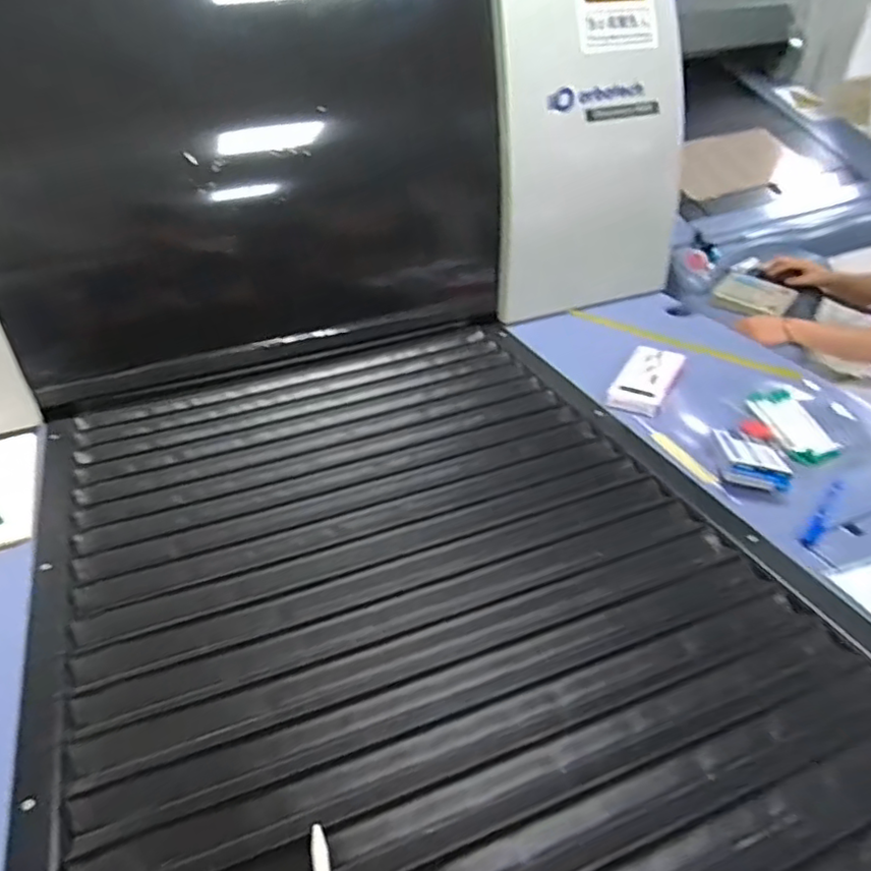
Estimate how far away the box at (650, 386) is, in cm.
95.7
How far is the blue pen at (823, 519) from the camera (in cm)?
73.8
